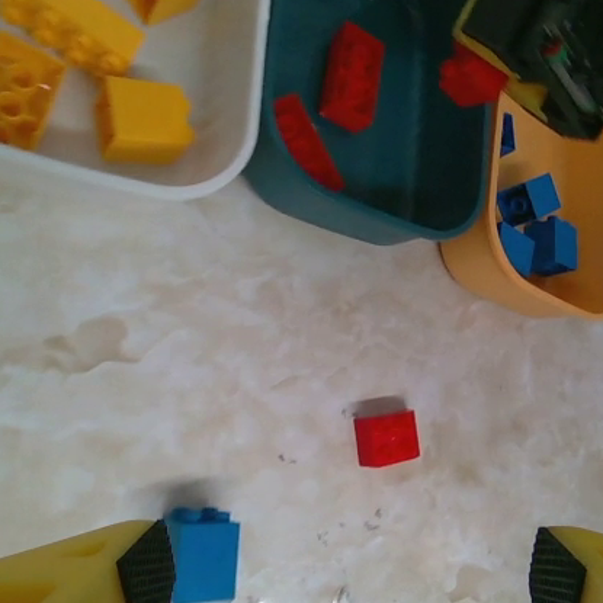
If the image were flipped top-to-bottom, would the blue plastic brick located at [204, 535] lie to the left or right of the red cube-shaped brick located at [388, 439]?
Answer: Left
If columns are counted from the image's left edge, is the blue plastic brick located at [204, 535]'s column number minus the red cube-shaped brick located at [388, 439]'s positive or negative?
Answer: Negative
